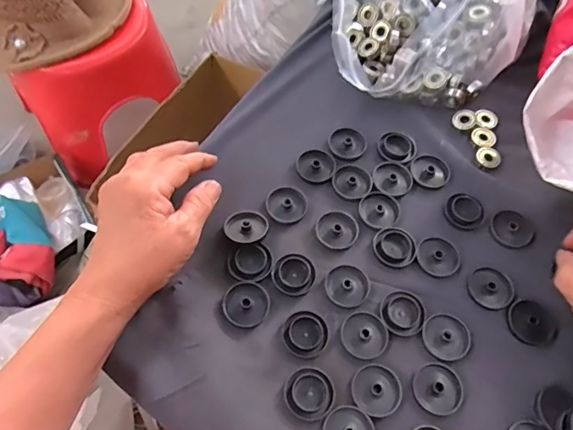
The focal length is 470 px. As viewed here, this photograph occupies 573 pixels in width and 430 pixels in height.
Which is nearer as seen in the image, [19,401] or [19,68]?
[19,401]

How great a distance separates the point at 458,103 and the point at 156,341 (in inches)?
13.25

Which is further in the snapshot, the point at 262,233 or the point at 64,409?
the point at 262,233

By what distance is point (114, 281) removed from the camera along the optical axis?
0.303m

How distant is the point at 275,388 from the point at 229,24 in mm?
825

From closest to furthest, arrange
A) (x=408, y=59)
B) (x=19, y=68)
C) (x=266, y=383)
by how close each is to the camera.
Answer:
1. (x=266, y=383)
2. (x=408, y=59)
3. (x=19, y=68)

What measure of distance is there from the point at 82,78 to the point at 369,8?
1.794 ft

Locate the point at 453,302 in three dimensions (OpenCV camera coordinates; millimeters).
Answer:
(127, 67, 361)

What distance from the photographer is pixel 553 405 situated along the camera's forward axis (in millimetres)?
316

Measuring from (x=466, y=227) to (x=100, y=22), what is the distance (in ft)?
2.347

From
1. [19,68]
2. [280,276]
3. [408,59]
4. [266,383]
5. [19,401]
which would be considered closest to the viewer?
[19,401]

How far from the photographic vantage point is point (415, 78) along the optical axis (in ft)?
1.451

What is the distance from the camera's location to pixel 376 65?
1.520ft

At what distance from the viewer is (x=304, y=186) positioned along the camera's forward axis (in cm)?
40.4

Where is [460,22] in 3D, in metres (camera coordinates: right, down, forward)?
(0.163, -0.180, 0.443)

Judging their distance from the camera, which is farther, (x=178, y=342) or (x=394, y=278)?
(x=394, y=278)

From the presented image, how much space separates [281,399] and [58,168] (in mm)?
752

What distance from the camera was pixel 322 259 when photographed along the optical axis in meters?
0.369

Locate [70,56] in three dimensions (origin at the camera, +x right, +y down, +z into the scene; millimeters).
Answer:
(-362, -267, 796)

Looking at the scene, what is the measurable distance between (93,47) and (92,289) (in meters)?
0.634

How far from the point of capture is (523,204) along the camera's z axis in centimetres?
40.0

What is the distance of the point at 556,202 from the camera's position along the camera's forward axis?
1.317ft

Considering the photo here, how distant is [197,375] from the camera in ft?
1.054
